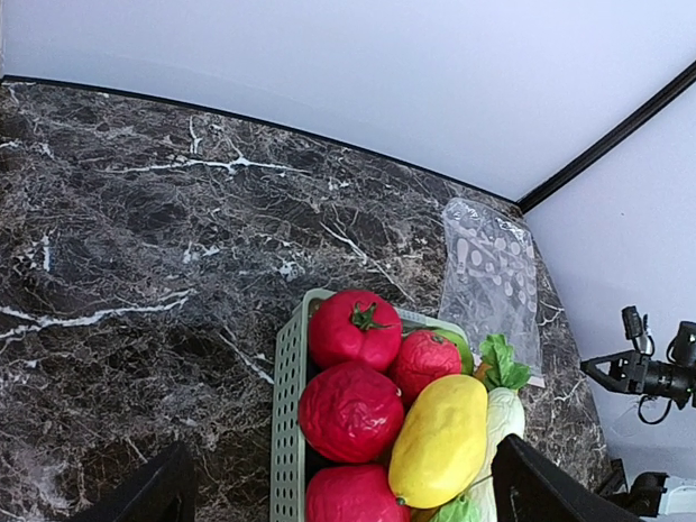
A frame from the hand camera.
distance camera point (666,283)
664 millimeters
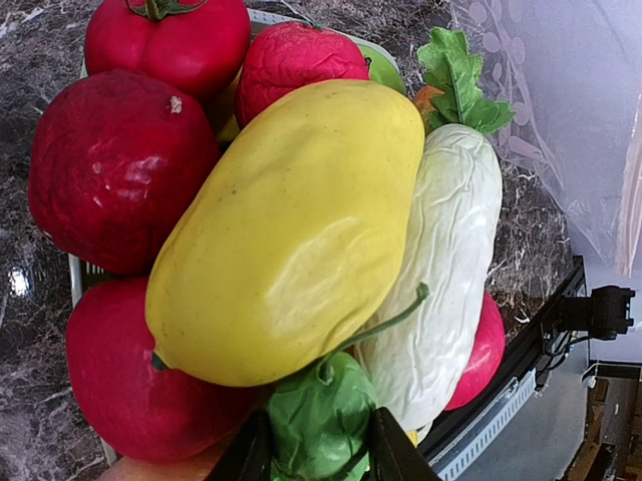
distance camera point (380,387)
109 millimeters
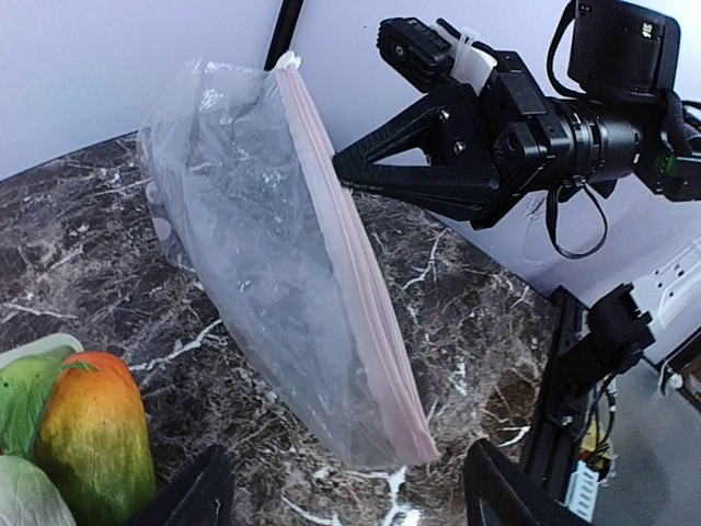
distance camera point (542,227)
589 millimeters
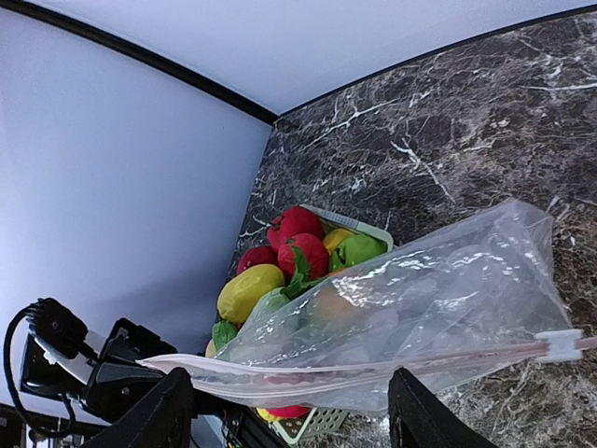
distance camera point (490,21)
369 millimeters
